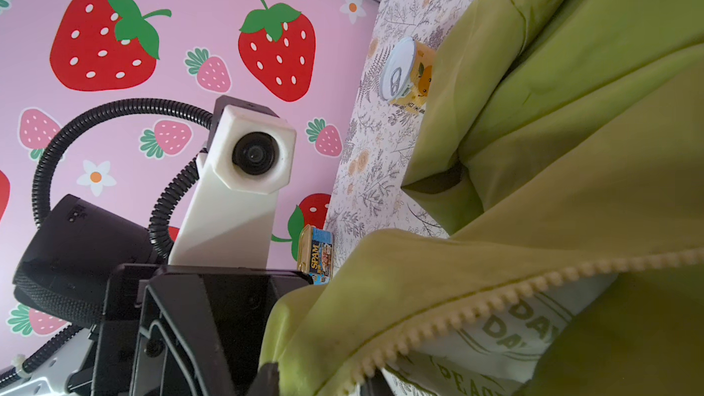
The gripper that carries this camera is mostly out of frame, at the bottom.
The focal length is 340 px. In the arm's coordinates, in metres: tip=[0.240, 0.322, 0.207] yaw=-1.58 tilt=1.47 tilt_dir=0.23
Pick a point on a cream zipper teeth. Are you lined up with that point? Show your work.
Cream zipper teeth: pixel (469, 312)
Spot straight below the gripper: (314, 383)
Gap right in the picture ≈ 0.037 m
Gap up in the picture ≈ 0.007 m
Picture right, in the arm's axes = (cos(yaw), sin(yaw)) = (cos(-1.58), sin(-1.58)) = (-0.009, -1.000)
Picture up, in the arm's axes = (-sin(yaw), cos(yaw)) = (1.000, -0.009)
Move = gap right × picture right + gap up × picture up = 0.037 × (-0.009, -1.000) + 0.007 × (1.000, -0.009) = (0.007, -0.037) m
Goal = tip + move = (0.240, 0.322) + (0.007, -0.037) = (0.247, 0.285) m
Length of the move = √(0.007² + (-0.037)²) = 0.038 m
Lined up (within 0.02 m)? 0.038 ≥ 0.02, so no
